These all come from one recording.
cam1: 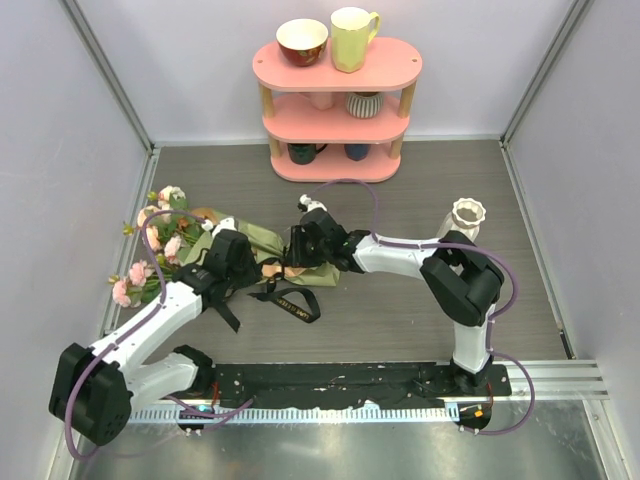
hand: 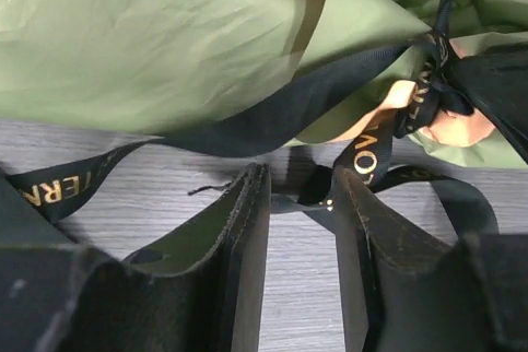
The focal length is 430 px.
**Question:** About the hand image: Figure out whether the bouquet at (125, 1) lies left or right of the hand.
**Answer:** Left.

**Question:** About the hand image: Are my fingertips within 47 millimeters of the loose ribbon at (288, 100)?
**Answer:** Yes.

